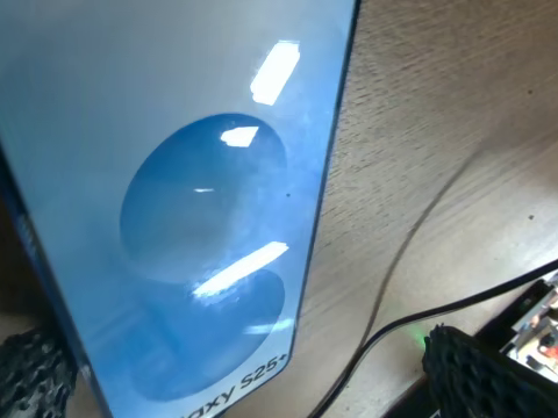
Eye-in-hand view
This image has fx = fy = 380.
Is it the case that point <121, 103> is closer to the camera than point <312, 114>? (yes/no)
yes
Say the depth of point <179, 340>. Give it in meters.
0.109 m
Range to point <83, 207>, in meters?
0.069 m
